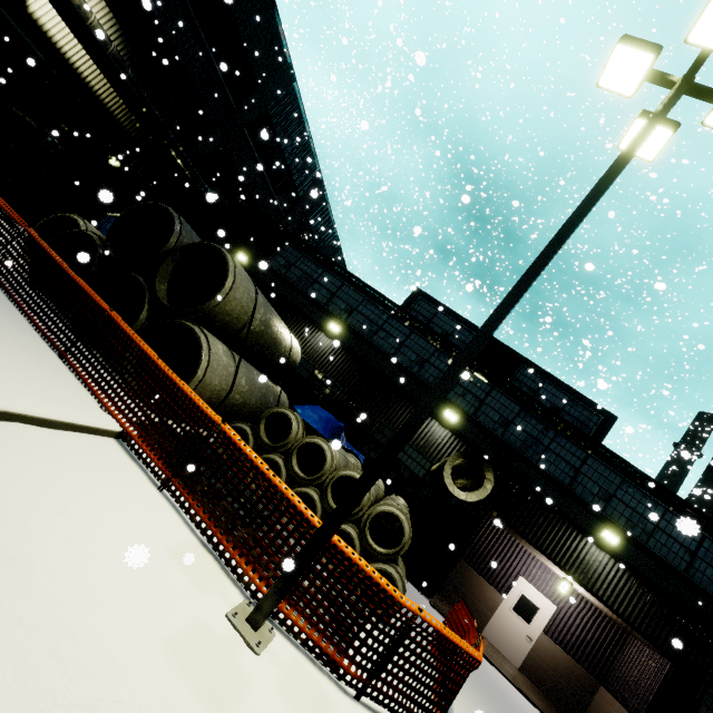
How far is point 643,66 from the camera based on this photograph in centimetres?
576

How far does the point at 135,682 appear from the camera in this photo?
2.52m

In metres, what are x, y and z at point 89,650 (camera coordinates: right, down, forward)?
(-1.87, 2.06, 2.50)

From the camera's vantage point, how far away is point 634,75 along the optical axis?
5918 mm

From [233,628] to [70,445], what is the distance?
114 inches

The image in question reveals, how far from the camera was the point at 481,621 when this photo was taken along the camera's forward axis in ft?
42.4

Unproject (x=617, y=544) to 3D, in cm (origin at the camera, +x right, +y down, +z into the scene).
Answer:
(843, 606, 1151)

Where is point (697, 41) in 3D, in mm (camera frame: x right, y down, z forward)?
(4946, -4559, 5164)

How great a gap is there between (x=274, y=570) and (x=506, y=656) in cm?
1293

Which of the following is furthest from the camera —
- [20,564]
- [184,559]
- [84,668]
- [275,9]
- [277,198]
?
[277,198]

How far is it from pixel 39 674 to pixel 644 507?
15.4m

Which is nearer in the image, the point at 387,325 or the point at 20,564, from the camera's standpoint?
the point at 20,564

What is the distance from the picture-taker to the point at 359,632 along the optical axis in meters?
4.33

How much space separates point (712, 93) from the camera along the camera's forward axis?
18.1 ft

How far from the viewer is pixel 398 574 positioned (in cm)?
709

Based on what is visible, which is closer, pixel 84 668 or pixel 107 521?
pixel 84 668

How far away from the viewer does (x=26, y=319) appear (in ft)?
20.4

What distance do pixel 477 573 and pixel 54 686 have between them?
46.7 ft

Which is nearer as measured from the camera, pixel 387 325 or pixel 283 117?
pixel 387 325

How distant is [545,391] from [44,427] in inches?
685

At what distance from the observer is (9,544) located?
2.74 meters

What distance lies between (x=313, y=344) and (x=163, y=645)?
12.6 meters

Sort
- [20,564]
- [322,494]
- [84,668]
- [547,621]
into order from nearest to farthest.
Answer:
[84,668] → [20,564] → [322,494] → [547,621]
